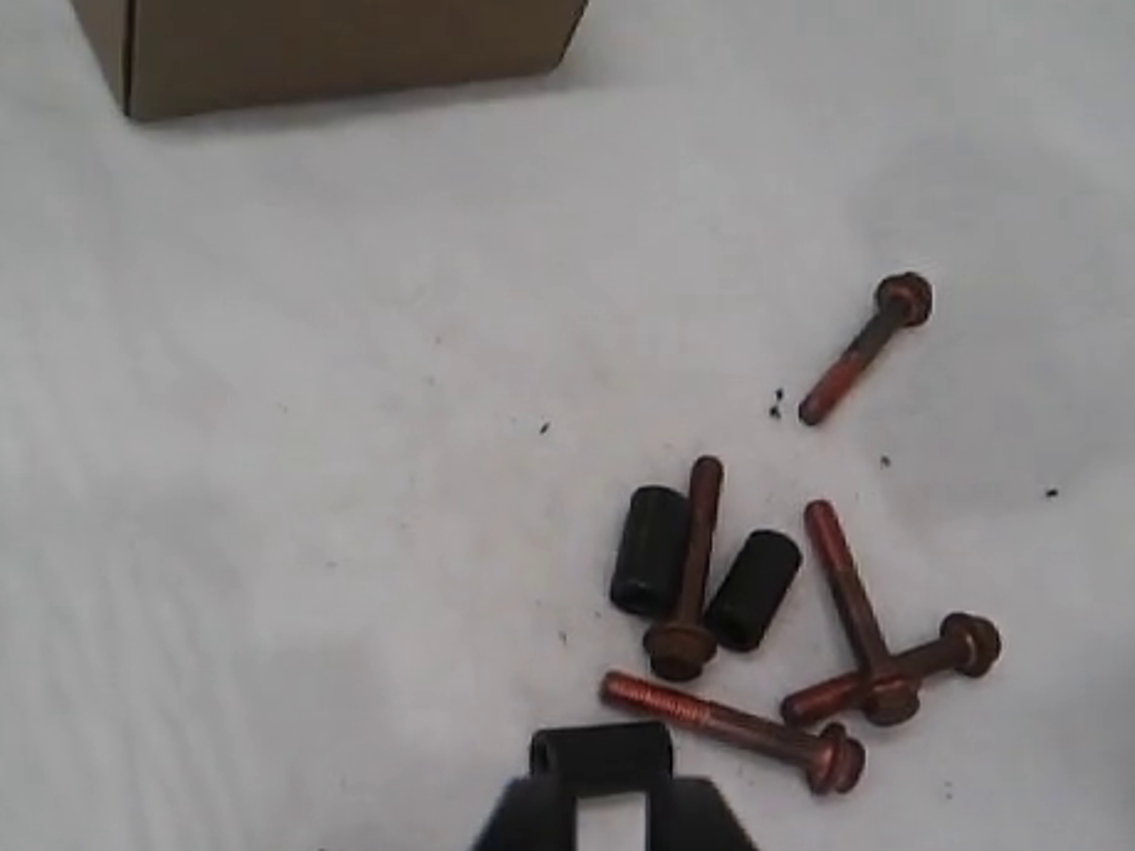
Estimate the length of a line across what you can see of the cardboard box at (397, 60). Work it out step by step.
Physical size ≈ 14.7 cm
Edges: (97, 60), (560, 60)
Apparent size = 560 - 97 = 463 px
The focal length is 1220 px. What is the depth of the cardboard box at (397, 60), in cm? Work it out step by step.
Depth = focal length × physical size / apparent size = 1220 × 14.7 / 463 = 38.7 cm
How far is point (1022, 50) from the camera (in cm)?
52.6
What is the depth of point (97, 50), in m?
0.352
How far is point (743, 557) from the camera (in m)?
0.348
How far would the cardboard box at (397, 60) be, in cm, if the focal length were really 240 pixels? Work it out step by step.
Depth = focal length × physical size / apparent size = 240 × 14.7 / 463 = 7.6 cm
